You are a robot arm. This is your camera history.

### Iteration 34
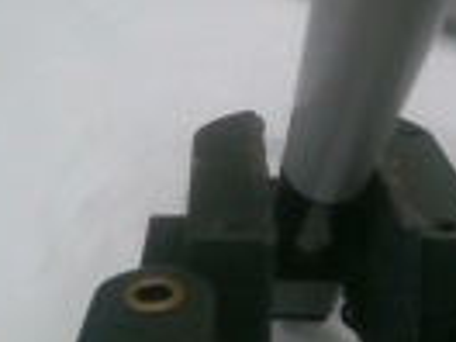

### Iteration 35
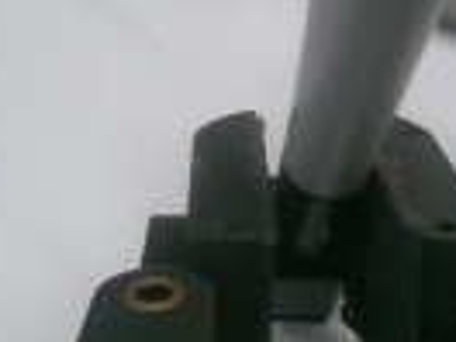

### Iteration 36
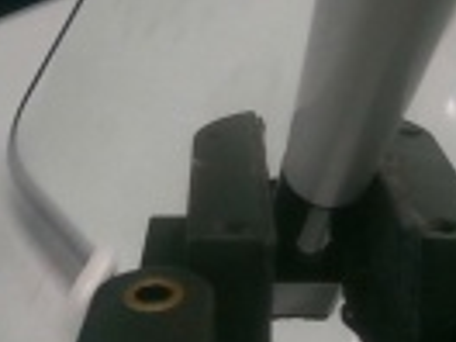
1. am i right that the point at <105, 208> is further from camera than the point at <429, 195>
yes
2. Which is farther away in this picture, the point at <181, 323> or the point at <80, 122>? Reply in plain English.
The point at <80, 122> sits farther back.
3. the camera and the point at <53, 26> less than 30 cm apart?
no
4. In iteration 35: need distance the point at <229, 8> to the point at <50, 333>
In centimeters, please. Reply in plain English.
Looks like 7.1 cm.
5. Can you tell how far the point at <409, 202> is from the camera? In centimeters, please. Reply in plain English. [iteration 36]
Maybe 7.9 cm.
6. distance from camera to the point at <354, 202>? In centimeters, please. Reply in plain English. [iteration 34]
Close to 8.8 cm.
